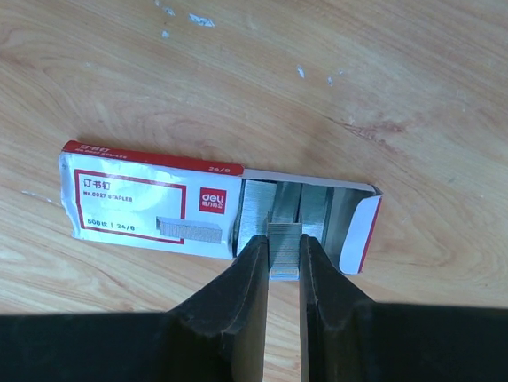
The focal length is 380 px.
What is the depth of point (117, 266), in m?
0.18
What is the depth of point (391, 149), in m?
0.15
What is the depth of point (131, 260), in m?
0.17
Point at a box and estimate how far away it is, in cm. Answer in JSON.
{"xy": [161, 202], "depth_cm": 14.6}
